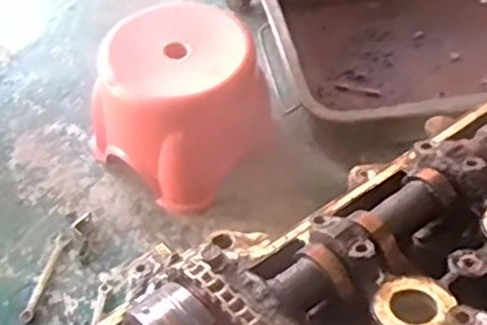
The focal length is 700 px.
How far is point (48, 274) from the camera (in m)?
1.013
